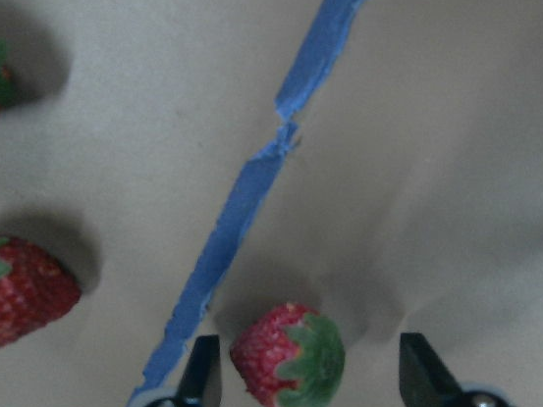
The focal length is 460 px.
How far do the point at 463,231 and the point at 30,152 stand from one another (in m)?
0.13

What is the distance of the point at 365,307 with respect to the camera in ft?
0.48

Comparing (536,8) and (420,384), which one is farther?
(420,384)

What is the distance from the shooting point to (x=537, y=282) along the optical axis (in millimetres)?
141

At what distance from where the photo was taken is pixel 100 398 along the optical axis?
171mm

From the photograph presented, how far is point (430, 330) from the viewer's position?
0.15 m

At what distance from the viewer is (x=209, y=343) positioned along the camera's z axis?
0.15m

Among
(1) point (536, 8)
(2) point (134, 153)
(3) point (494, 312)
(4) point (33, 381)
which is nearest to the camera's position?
(1) point (536, 8)

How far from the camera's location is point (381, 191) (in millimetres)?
129

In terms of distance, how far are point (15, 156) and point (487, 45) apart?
0.13 m

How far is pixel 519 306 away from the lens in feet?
0.48

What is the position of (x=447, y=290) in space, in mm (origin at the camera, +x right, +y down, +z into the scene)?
(55, 27, 143)

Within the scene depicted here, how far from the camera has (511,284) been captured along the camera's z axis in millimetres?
141

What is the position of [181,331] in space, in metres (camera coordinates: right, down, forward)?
(-0.030, 0.043, 0.155)

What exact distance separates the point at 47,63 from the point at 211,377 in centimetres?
10.0

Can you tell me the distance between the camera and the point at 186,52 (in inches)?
4.45

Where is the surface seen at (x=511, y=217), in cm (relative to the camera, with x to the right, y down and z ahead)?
(6.9, 0.4, 13.1)

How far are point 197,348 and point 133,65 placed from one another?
87 mm

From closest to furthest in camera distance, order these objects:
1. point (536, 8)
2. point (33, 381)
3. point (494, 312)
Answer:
point (536, 8) < point (494, 312) < point (33, 381)

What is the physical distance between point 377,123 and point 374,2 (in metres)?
0.03

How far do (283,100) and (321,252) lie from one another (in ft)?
0.16

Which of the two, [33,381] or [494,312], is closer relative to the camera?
[494,312]

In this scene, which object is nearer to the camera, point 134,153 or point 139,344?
point 134,153
